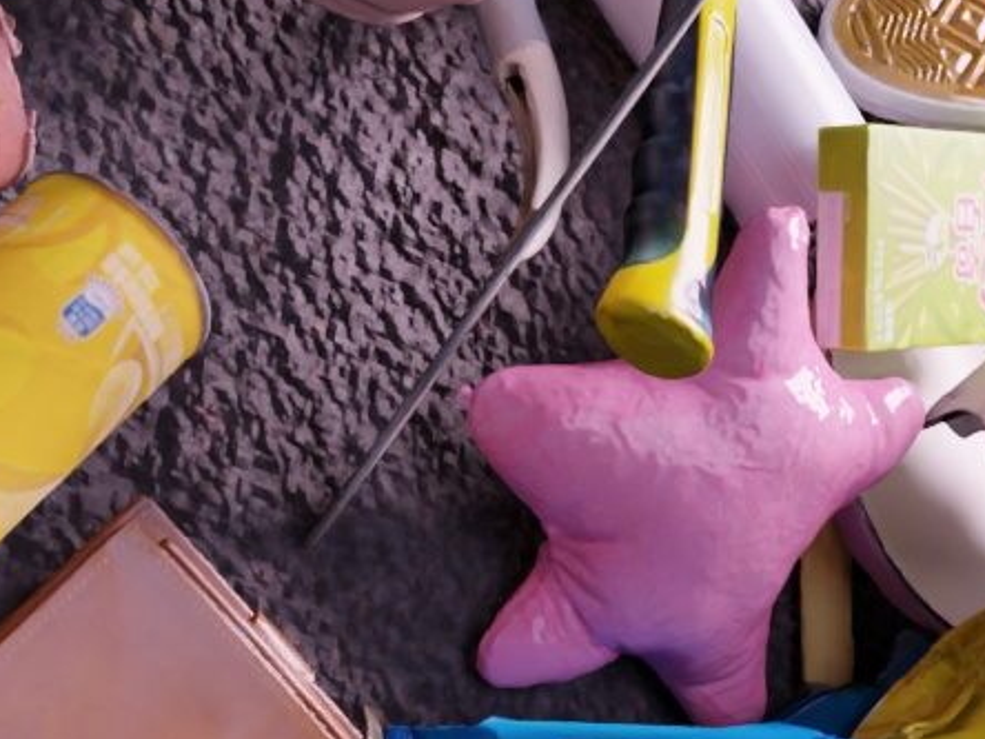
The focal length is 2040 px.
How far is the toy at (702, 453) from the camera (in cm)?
71.5
